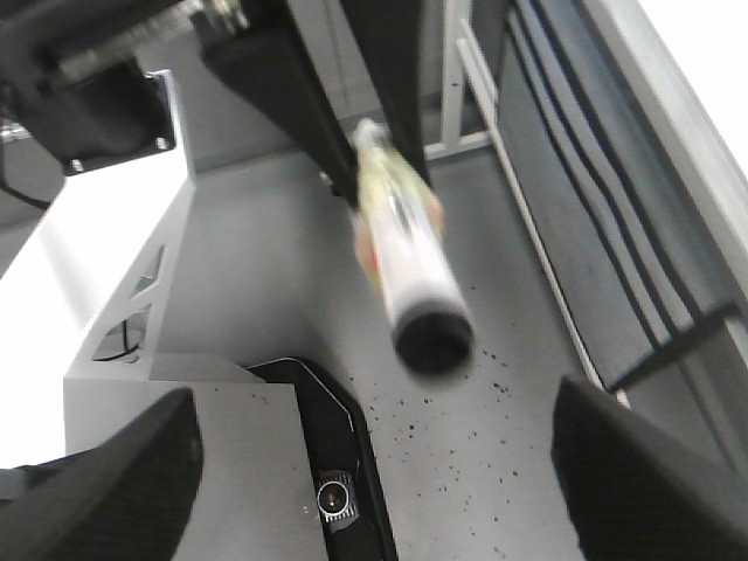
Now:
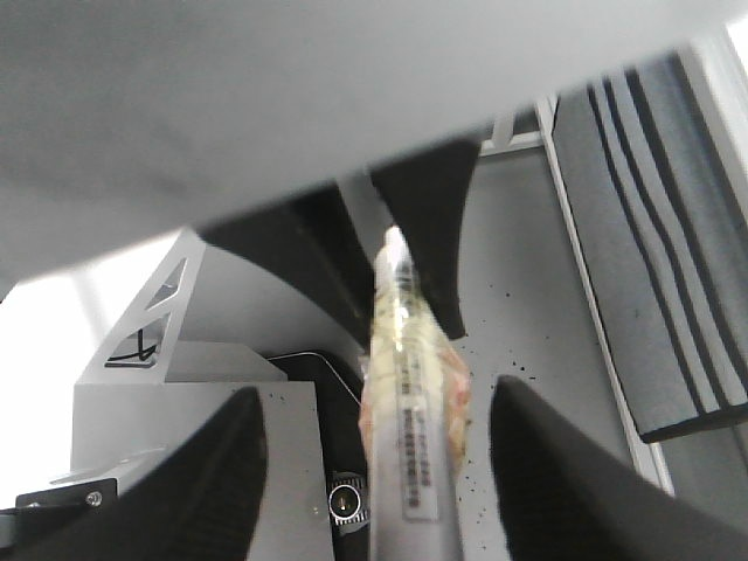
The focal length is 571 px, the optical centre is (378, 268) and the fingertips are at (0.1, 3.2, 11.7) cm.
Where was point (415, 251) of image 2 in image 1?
[385, 97]
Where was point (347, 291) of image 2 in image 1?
[336, 141]
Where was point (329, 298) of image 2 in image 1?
[319, 147]
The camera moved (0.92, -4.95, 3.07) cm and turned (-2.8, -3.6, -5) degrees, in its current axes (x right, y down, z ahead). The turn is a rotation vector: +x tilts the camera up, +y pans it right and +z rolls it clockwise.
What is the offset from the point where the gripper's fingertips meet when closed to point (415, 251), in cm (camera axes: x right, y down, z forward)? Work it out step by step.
Match in image 1: (385, 97)
Lens distortion: small
Without the rotation = (385, 97) rotated by (2.8, 3.6, 5) degrees = (438, 68)
Disparity in y = 68 - 251 = -183 px
Pixels from centre = 68 - 268 = -200 px
Depth = (focal length * move down - pixels from centre * move ahead) / disparity = (571 * (-4.95) - (-200) * 3.07) / (-183) = (-2826.45 - (-614)) / (-183) = -2212.45 / (-183) = 12.1 cm
Right of the camera = (x - centre x) * depth / focal length = (415 - 378) * 12.1 / 571 = 0.8 cm
Down from the camera = (y - centre y) * depth / focal length = (251 - 268) * 12.1 / 571 = -0.4 cm
Offset = (right, down, depth) - fingertips = (0.8, -0.4, 12.1) - (0.1, 3.2, 11.7) = (0.7, -3.6, 0.4) cm
If I closed now, would that point be between the fingertips? no
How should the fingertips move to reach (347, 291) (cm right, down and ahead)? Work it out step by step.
Match in image 1: (336, 141)
Lens distortion: small
Without the rotation = (336, 141) rotated by (2.8, 3.6, 5) degrees = (384, 110)
Disparity in y = 110 - 291 = -181 px
Pixels from centre = 110 - 268 = -158 px
Depth = (focal length * move down - pixels from centre * move ahead) / disparity = (571 * (-4.95) - (-158) * 3.07) / (-181) = (-2826.45 - (-485.06)) / (-181) = -2341.39 / (-181) = 12.9 cm
Right of the camera = (x - centre x) * depth / focal length = (347 - 378) * 12.9 / 571 = -0.7 cm
Down from the camera = (y - centre y) * depth / focal length = (291 - 268) * 12.9 / 571 = 0.5 cm
Offset = (right, down, depth) - fingertips = (-0.7, 0.5, 12.9) - (0.1, 3.2, 11.7) = (-0.8, -2.7, 1.2) cm
If I closed now, would that point be between the fingertips? no
